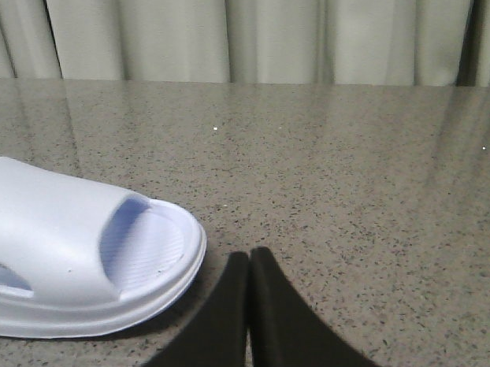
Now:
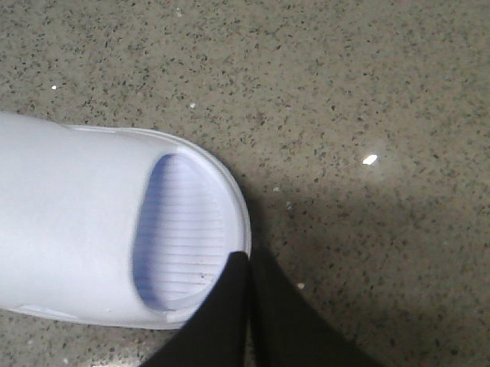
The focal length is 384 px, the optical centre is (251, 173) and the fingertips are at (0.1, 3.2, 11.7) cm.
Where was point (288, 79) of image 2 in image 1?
[239, 189]
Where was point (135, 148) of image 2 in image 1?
[115, 189]
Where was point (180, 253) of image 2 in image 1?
[141, 262]
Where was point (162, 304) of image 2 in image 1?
[119, 287]
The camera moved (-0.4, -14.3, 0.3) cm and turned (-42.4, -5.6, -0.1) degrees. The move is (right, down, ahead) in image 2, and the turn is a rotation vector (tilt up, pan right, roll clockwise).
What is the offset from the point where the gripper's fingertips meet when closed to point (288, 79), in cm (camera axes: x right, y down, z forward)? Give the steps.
Same point in image 1: (239, 189)
Lens distortion: small
Without the rotation = (239, 189) rotated by (42.4, 5.6, 0.1) degrees = (281, -150)
Parallax in y = -150 - 79 = -229 px
Pixels from centre = -150 - 173 = -323 px
Depth = (focal length × move down - pixels from centre × move ahead) / parallax = (384 × (-14.3) - (-323) × 0.3) / (-229) = (-5491.2 - (-96.9)) / (-229) = -5394.3 / (-229) = 23.6 cm
Right of the camera = (x - centre x) × depth / focal length = (288 - 251) × 23.6 / 384 = 2.3 cm
Down from the camera = (y - centre y) × depth / focal length = (79 - 173) × 23.6 / 384 = -5.8 cm
From the fingertips = (right, down, depth) - fingertips = (2.3, -5.8, 23.6) - (0.1, 3.2, 11.7) = (2.2, -9.0, 11.9) cm
Would the fingertips close on that exact spot? no
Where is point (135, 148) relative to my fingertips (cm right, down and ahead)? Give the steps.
Same point in image 1: (115, 189)
Lens distortion: small
Without the rotation = (115, 189) rotated by (42.4, 5.6, 0.1) degrees = (124, -144)
Parallax in y = -144 - 148 = -292 px
Pixels from centre = -144 - 173 = -317 px
Depth = (focal length × move down - pixels from centre × move ahead) / parallax = (384 × (-14.3) - (-317) × 0.3) / (-292) = (-5491.2 - (-95.1)) / (-292) = -5396.1 / (-292) = 18.5 cm
Right of the camera = (x - centre x) × depth / focal length = (135 - 251) × 18.5 / 384 = -5.6 cm
Down from the camera = (y - centre y) × depth / focal length = (148 - 173) × 18.5 / 384 = -1.2 cm
From the fingertips = (right, down, depth) - fingertips = (-5.6, -1.2, 18.5) - (0.1, 3.2, 11.7) = (-5.7, -4.4, 6.8) cm
Would the fingertips close on that exact spot? no
